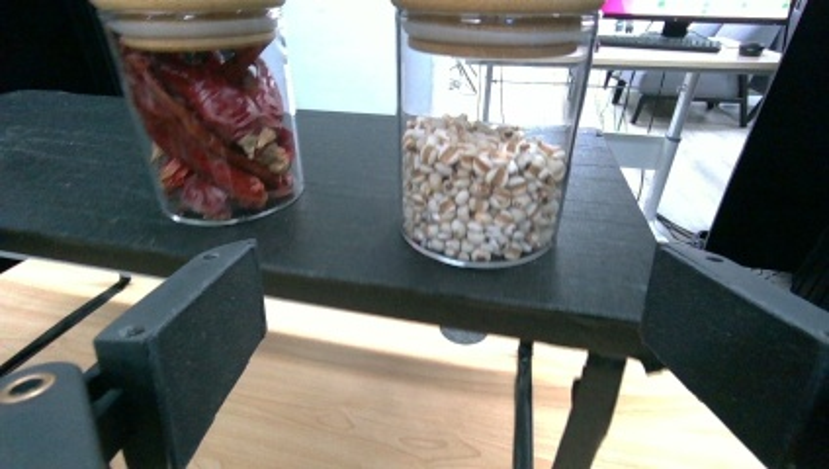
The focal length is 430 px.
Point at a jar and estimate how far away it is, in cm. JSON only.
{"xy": [200, 53], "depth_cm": 14.5}
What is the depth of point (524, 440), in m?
0.289
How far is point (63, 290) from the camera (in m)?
0.396
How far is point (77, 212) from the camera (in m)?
0.166
